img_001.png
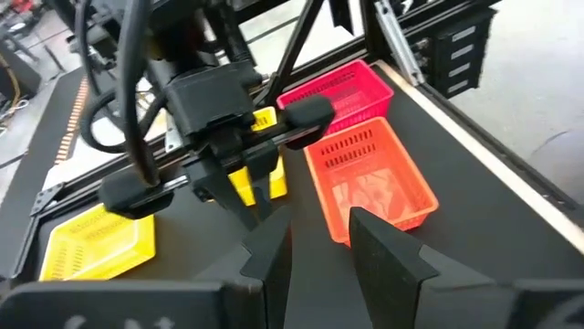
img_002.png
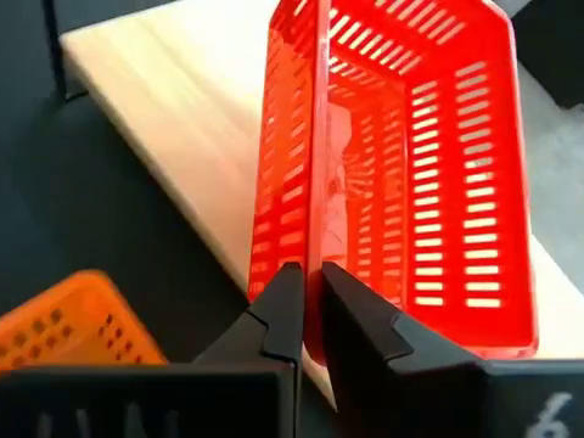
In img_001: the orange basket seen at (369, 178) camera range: 40.1 cm
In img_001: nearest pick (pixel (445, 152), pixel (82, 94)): pixel (445, 152)
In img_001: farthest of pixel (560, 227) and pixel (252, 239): pixel (560, 227)
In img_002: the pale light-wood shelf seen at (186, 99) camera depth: 25.0 cm
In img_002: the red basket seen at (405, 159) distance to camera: 22.0 cm
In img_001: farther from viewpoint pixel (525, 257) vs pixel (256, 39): pixel (256, 39)
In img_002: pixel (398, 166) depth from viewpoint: 21.8 cm
